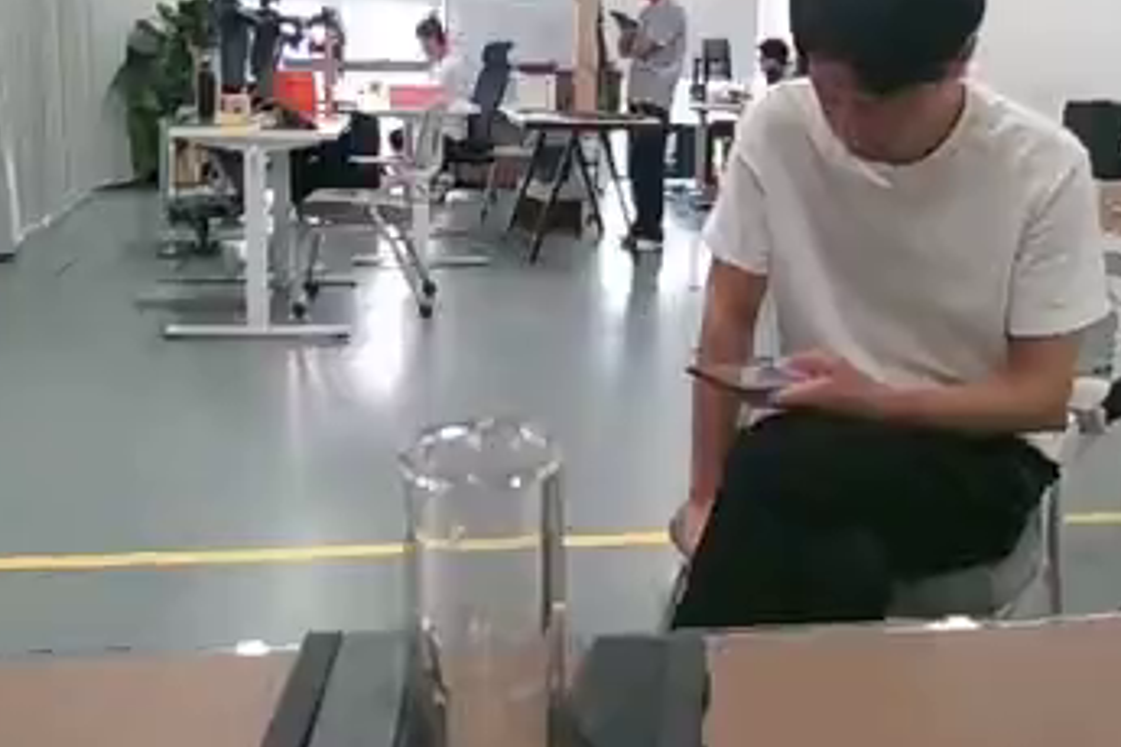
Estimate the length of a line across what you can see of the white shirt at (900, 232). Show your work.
Physical size ≈ 45.9 cm
Opposite edges: (710, 225), (1099, 240)
Apparent size = √((1099 - 710)² + (240 - 225)²) = 389 px
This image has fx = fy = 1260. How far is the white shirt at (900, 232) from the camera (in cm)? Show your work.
Distance from the camera = focal length × physical size / apparent size = 1260 × 45.9 / 389 = 148.7 cm
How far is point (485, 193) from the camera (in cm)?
703.8
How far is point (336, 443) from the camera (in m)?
3.358
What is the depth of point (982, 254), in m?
1.433
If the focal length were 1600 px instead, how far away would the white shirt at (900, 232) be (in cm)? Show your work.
Distance from the camera = focal length × physical size / apparent size = 1600 × 45.9 / 389 = 188.8 cm
